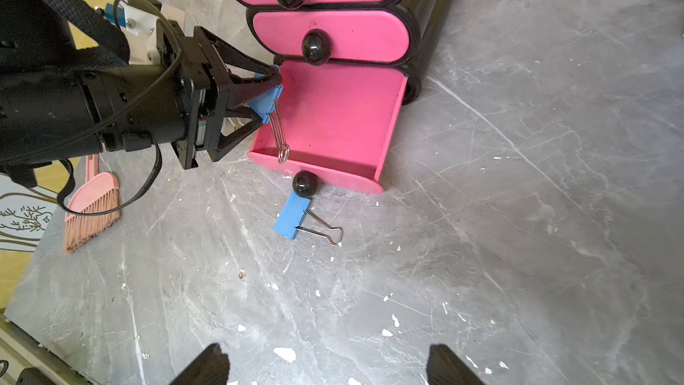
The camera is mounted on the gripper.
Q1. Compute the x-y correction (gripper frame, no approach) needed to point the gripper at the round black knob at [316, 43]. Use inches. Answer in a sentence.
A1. The in-plane displacement from the gripper axis to the round black knob at [316, 43] amounts to 0.3 inches to the left and 4.3 inches up.

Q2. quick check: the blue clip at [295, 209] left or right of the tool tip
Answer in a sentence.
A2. To bring the tool in line with the blue clip at [295, 209], nudge it left.

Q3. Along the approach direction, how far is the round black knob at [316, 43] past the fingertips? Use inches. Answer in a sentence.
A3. The axial distance from the jaws to the round black knob at [316, 43] is 9.2 inches.

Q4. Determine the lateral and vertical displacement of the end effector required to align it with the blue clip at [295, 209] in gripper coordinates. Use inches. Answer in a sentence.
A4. The alignment correction needed for the blue clip at [295, 209] in the gripper's own frame is 1.4 inches to the left and 2.1 inches down.

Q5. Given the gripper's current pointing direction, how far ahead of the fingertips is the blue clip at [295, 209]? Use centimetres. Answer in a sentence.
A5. The forward offset of the blue clip at [295, 209] from the gripper's fingertips along the approach axis is 22.1 centimetres.

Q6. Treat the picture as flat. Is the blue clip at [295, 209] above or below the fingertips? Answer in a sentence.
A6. In the picture, the blue clip at [295, 209] is above the fingertips.

